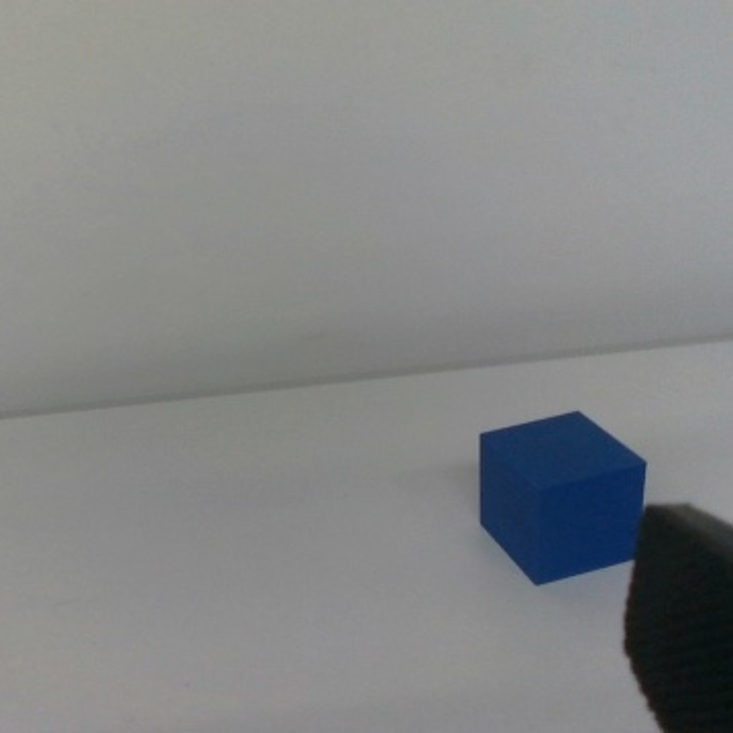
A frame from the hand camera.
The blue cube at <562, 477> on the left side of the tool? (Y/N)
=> N
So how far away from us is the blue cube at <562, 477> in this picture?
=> About 15.3 inches
